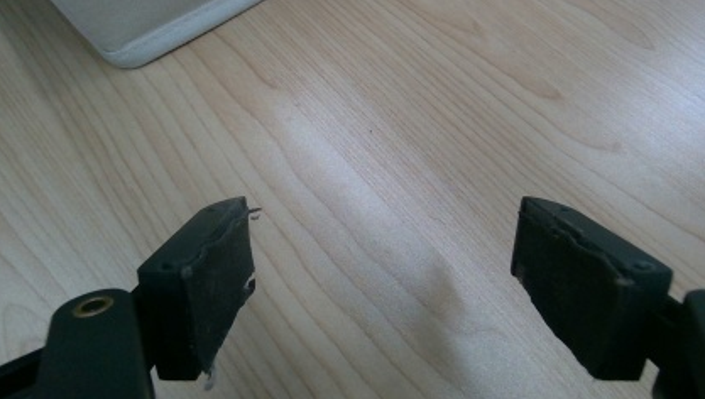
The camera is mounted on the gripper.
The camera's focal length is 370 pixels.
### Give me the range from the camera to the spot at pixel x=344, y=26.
0.177 m

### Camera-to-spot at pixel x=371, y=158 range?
0.154 m

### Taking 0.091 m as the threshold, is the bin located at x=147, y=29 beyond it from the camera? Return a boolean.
true

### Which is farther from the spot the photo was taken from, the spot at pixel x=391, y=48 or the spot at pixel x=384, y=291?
the spot at pixel x=391, y=48

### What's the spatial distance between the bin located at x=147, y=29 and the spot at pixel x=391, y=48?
0.108 m

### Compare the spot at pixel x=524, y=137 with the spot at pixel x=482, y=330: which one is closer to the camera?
the spot at pixel x=482, y=330

